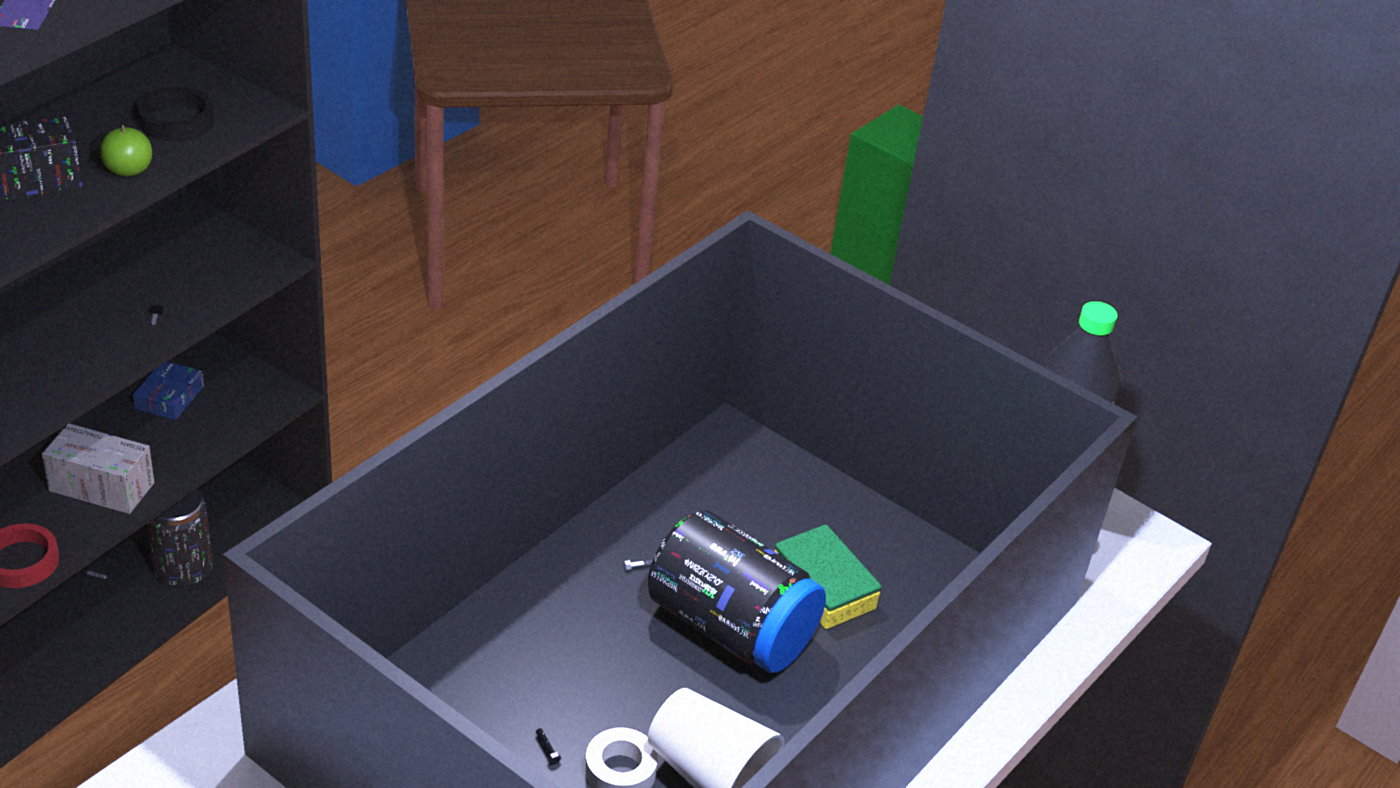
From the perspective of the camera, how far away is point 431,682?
1.485 meters

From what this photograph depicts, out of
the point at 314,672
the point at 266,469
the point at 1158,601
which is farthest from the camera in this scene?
the point at 266,469

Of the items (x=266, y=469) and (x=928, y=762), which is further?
(x=266, y=469)

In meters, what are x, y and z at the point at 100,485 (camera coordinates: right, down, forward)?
(-0.822, 0.126, 2.519)

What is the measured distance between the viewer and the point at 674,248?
3.575m

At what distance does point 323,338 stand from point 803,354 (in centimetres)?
121.0

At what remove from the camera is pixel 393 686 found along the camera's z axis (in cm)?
120.7

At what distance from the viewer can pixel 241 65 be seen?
2.477 meters

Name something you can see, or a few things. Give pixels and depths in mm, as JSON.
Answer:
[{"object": "cup", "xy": [711, 741], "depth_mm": 1378}, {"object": "bolt", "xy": [548, 747], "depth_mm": 1437}]

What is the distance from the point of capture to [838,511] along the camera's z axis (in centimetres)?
168.2

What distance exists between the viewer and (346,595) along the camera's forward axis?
1.407 metres

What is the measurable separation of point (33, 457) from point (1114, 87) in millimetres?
1619

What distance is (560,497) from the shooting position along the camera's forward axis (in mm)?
1607

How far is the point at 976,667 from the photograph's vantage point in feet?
4.758

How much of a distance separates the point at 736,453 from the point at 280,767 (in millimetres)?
540

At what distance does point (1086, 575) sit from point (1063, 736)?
707 mm

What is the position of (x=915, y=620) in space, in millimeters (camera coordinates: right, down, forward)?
(151, 159, 1288)

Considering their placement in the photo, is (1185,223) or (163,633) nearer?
(1185,223)
